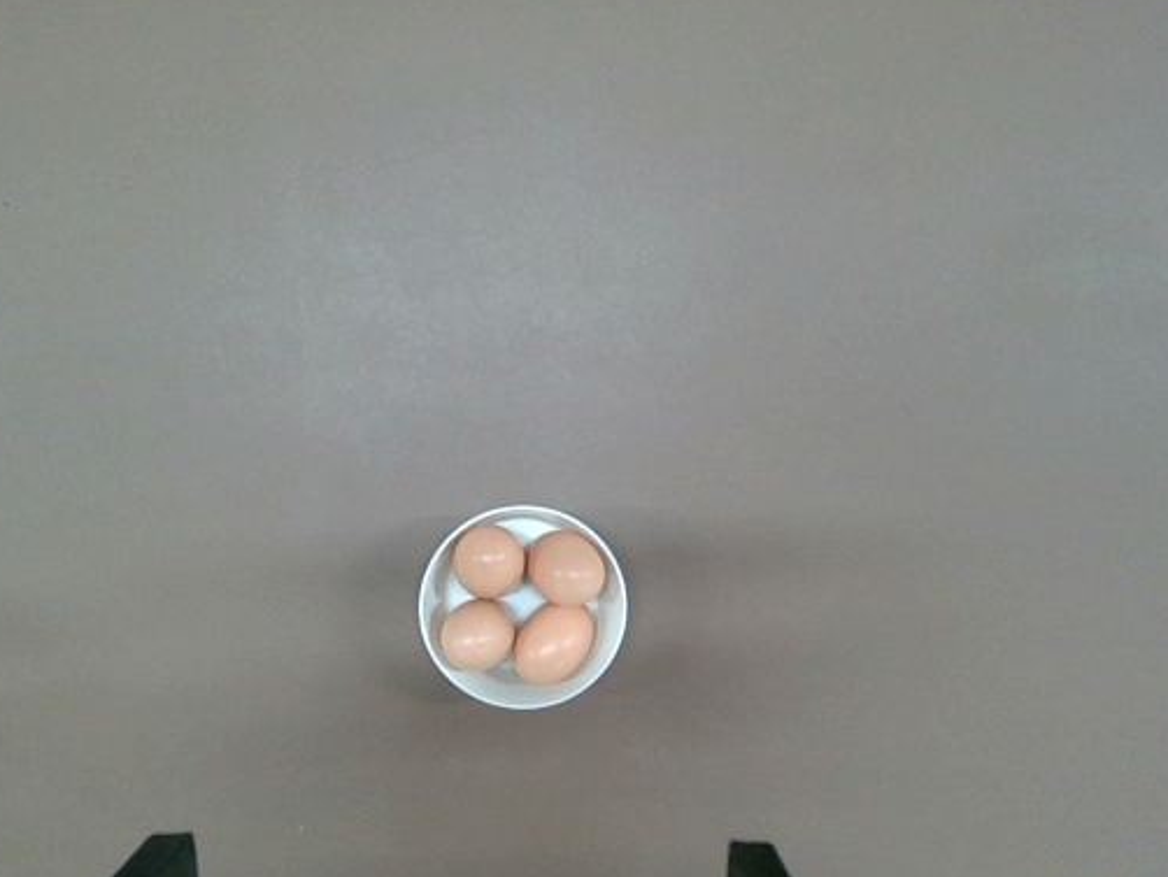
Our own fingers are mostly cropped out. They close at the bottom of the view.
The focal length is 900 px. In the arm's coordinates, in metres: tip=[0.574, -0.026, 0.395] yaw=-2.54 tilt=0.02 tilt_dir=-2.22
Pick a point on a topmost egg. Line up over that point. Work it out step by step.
Topmost egg: pixel (489, 557)
Where the gripper would land: (491, 571)
Gap right in the image ≈ -0.001 m
Gap up in the image ≈ 0.009 m
Image right, in the arm's axes = (cos(yaw), sin(yaw)) = (cos(-2.54), sin(-2.54)) = (-0.824, -0.566)
Image up, in the arm's axes = (-sin(yaw), cos(yaw)) = (0.566, -0.824)
Move = gap right · image right + gap up · image up = -0.001 · (-0.824, -0.566) + 0.009 · (0.566, -0.824) = (0.006, -0.007) m
Target = tip + move = (0.574, -0.026) + (0.006, -0.007) = (0.580, -0.033) m
Distance to move = √(0.006² + (-0.007)²) = 0.009 m
Lined up to begin with (within 0.02 m)? 0.009 < 0.02, so yes
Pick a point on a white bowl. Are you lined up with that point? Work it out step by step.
White bowl: pixel (501, 689)
Where the gripper would land: (491, 571)
Gap right in the image ≈ 0.005 m
Gap up in the image ≈ -0.071 m
Image right, in the arm's axes = (cos(yaw), sin(yaw)) = (cos(-2.54), sin(-2.54)) = (-0.824, -0.566)
Image up, in the arm's axes = (-sin(yaw), cos(yaw)) = (0.566, -0.824)
Move = gap right · image right + gap up · image up = 0.005 · (-0.824, -0.566) + (-0.071) · (0.566, -0.824) = (-0.044, 0.056) m
Target = tip + move = (0.574, -0.026) + (-0.044, 0.056) = (0.530, 0.030) m
Distance to move = √((-0.044)² + 0.056²) = 0.071 m
Lined up (within 0.02 m)? 0.071 ≥ 0.02, so no
